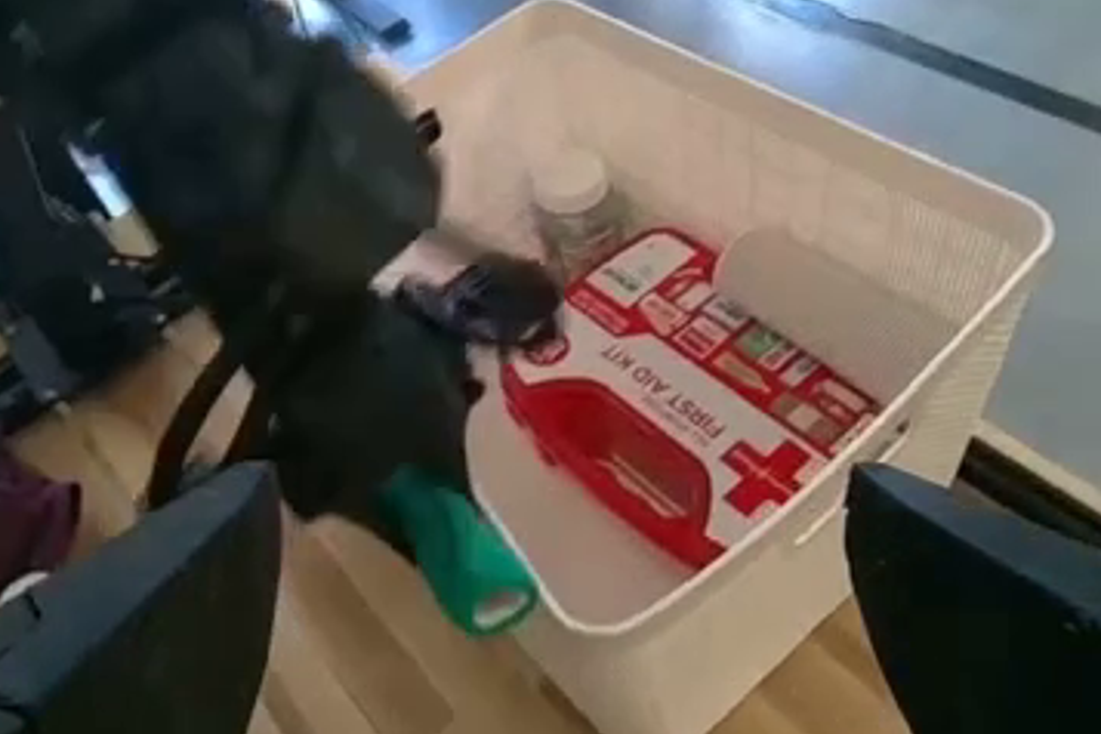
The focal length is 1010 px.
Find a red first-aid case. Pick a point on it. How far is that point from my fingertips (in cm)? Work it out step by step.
Where the fingertips would meet: at (585, 492), depth ≈ 10.9 cm
Red first-aid case: at (695, 417), depth ≈ 58.4 cm
Forward = object depth - fingertip depth = 58.4 - 10.9 = 47.5 cm
Right of the fingertips ≈ 11.0 cm
Down from the fingertips ≈ 3.7 cm
Total distance = √(forward² + right² + down²) = √(47.5² + 11.0² + 3.7²) = 48.9 cm
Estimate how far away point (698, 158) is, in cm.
63.8
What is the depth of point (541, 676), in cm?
59.4
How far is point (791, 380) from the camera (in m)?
0.584
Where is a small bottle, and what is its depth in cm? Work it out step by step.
Position in the image: (578, 208)
Edge pixels: (537, 227), (615, 191)
Size in the image = √((615 - 537)² + (227 - 191)²) = 86 px
Real size ≈ 6.1 cm
Distance from the camera = focal length · real size / size in the image = 1010 · 6.1 / 86 = 71.6 cm
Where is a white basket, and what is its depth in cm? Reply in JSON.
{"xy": [908, 254], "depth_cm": 53.7}
